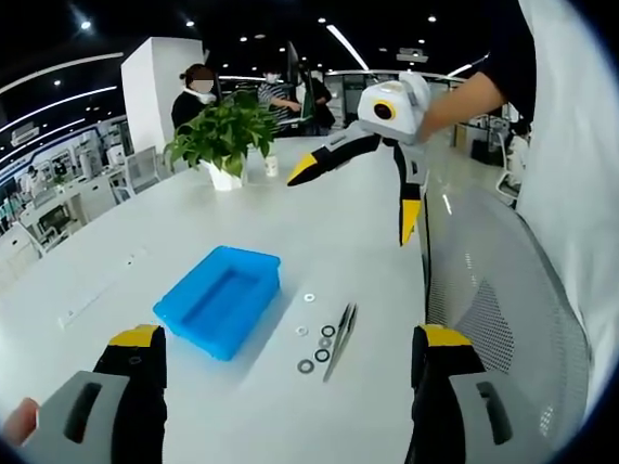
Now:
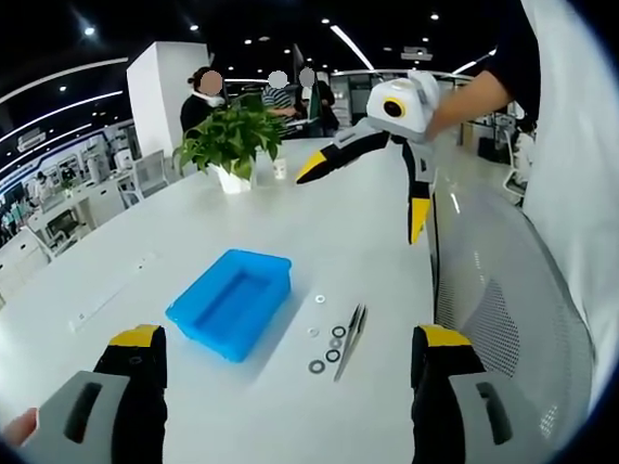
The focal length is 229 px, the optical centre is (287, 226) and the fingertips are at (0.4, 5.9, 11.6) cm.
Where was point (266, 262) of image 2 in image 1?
[255, 260]
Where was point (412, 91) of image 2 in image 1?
[402, 94]
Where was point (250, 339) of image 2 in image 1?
[239, 338]
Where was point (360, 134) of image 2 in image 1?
[351, 137]
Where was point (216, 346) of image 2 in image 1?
[204, 344]
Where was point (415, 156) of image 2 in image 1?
[406, 158]
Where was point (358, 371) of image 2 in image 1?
[348, 371]
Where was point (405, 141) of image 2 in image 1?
[397, 143]
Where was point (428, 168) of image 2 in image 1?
[419, 170]
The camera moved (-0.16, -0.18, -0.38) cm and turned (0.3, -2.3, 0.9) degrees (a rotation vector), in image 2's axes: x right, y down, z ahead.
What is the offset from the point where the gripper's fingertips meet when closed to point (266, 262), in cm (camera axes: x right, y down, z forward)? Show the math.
Match in image 1: (255, 260)
Lens distortion: small
Corrected for the turn = (255, 260) rotated by (-0.3, 2.3, -0.9) degrees = (265, 261)
Parallax in x = 265 − 266 = -1 px, too small to triangulate
Depth ≈ 35.9 cm
Right of the camera ≈ -3.4 cm
Down from the camera ≈ 5.8 cm
Offset = (right, down, depth) − fingertips = (-3.4, 5.8, 35.9) − (0.4, 5.9, 11.6) = (-3.8, -0.1, 24.3) cm
If I closed now, would that point be between the fingertips? no
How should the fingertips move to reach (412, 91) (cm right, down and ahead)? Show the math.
Match in image 1: (402, 94)
Lens distortion: too large to triangulate
Depth ≈ 18.8 cm
Right of the camera ≈ 13.4 cm
Down from the camera ≈ -14.5 cm
Offset = (right, down, depth) − fingertips = (13.4, -14.5, 18.8) − (0.4, 5.9, 11.6) = (13.0, -20.4, 7.2) cm
If I closed now, would that point be between the fingertips? no
